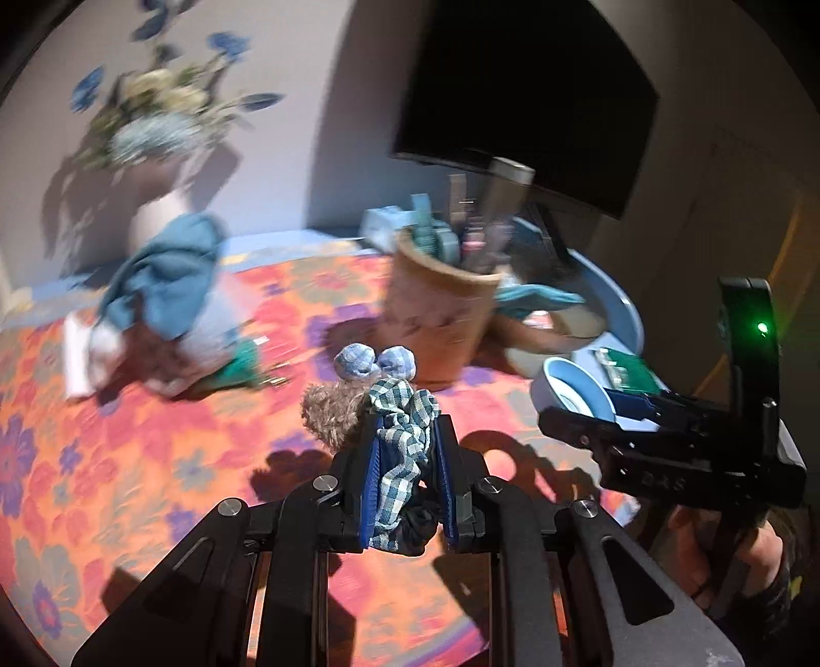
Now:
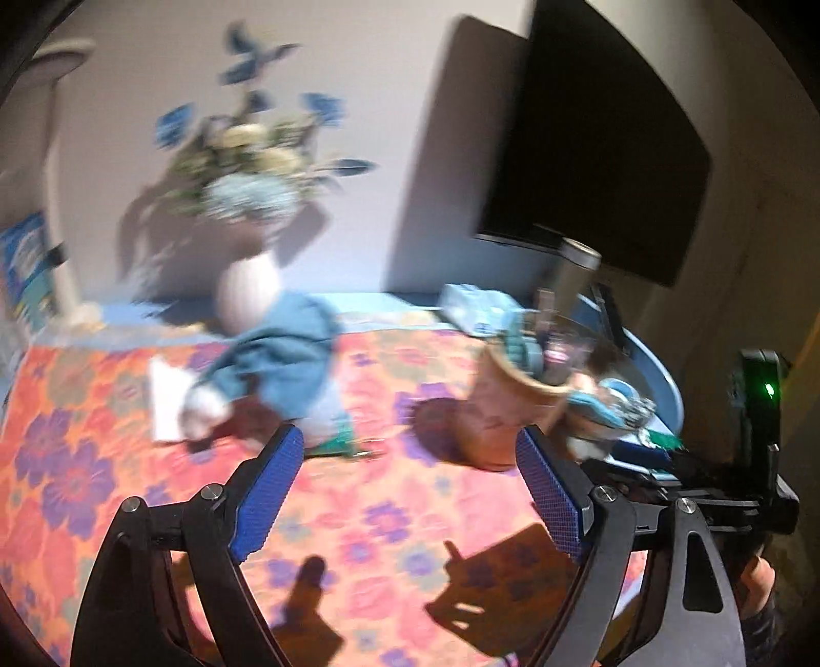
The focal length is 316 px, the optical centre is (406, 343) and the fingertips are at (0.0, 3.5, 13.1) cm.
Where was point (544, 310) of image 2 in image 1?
[460, 202]
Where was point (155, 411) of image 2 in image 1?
[67, 370]
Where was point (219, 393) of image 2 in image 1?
[112, 328]
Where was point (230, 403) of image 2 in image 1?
[121, 334]
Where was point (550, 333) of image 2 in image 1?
[468, 223]
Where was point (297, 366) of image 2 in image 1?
[182, 281]
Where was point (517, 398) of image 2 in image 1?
[433, 293]
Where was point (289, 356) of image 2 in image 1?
[173, 271]
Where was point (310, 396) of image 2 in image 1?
[195, 311]
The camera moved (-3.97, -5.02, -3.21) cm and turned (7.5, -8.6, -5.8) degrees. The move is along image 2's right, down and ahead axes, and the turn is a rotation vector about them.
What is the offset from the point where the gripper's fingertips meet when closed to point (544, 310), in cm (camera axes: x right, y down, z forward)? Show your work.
Same point in image 1: (460, 202)
Lens distortion: too large to triangulate
Depth ~ 27.1 cm
Right of the camera ~ 12.7 cm
Down from the camera ~ -3.0 cm
From the fingertips = (right, down, depth) - fingertips = (12.7, -3.0, 27.1) - (0.0, 3.5, 13.1) = (12.7, -6.5, 14.0) cm
Between the fingers? no
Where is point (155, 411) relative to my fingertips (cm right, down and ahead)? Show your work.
Same point in image 1: (67, 370)
Lens distortion: too large to triangulate
Depth ~ 23.0 cm
Right of the camera ~ -24.6 cm
Down from the camera ~ 6.7 cm
From the fingertips = (right, down, depth) - fingertips = (-24.6, 6.7, 23.0) - (0.0, 3.5, 13.1) = (-24.6, 3.2, 9.9) cm
Between the fingers? no
